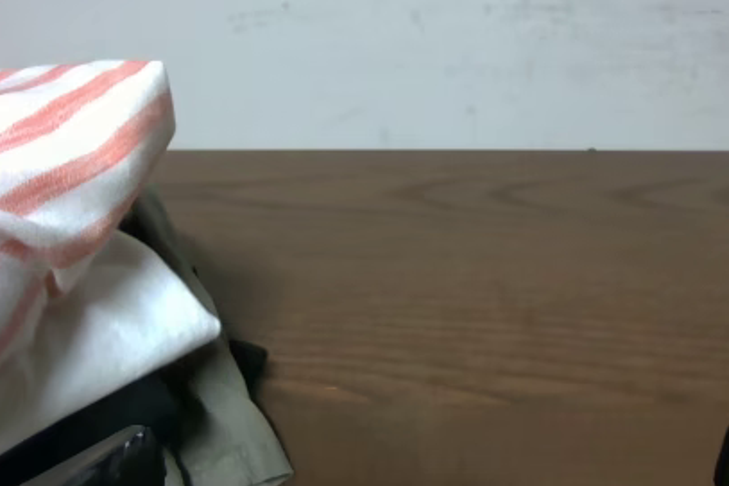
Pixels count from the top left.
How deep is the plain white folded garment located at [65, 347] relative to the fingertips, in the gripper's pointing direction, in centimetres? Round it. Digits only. 9
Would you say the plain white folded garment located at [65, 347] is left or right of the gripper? left
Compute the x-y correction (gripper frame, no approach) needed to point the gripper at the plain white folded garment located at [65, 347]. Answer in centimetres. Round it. left 13, down 5
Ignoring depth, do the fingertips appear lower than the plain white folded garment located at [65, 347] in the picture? yes
